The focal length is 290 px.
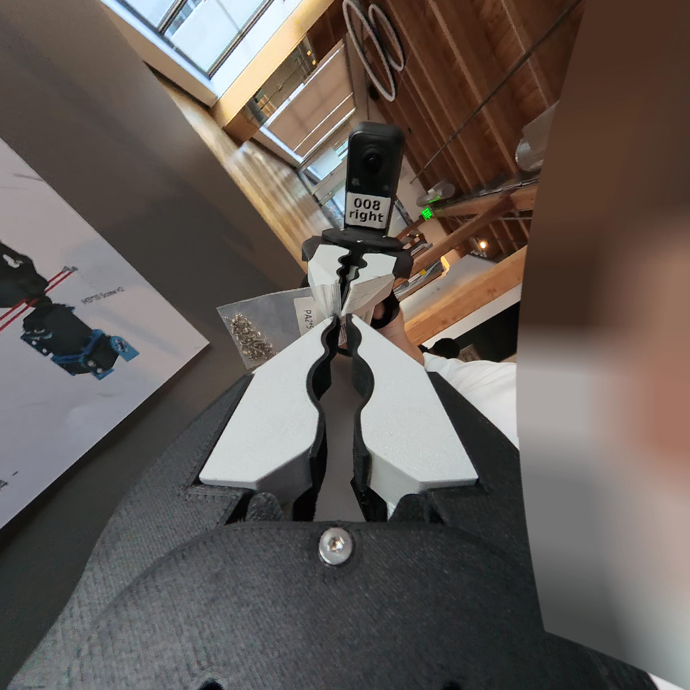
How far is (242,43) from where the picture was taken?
4579mm

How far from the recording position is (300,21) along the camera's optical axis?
4.414 meters

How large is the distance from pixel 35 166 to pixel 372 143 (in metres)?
0.204

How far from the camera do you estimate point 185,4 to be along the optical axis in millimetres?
3552

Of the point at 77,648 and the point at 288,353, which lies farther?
the point at 288,353

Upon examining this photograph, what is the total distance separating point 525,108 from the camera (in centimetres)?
356.4

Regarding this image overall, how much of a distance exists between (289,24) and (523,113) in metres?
3.745

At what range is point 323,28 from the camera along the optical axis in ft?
15.929

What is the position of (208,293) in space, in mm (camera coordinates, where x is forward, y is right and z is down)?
(201, -95, -36)

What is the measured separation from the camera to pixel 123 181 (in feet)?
0.627

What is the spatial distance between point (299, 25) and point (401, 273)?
6.463 m

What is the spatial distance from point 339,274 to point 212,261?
0.362 feet

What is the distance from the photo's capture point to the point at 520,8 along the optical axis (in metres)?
2.428

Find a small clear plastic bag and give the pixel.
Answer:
(261, 317)

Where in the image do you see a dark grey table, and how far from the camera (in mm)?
(130, 168), 206 mm

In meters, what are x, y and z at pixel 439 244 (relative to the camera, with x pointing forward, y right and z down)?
(4.278, 1.400, -1.490)

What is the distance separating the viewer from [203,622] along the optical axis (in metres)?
0.042

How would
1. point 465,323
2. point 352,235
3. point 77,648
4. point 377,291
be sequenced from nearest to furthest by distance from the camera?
point 77,648, point 377,291, point 352,235, point 465,323

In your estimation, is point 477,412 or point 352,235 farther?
point 352,235
